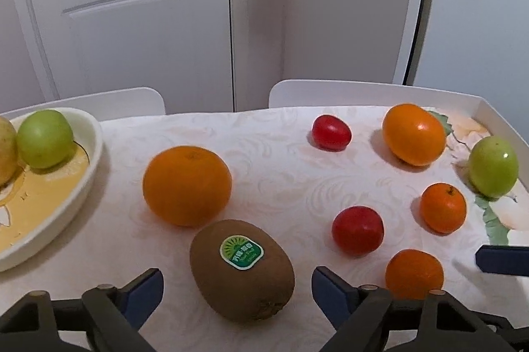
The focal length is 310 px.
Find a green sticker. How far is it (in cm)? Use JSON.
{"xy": [242, 252], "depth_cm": 15.0}
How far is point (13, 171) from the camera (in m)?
0.231
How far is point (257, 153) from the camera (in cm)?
26.0
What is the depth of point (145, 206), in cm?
22.0
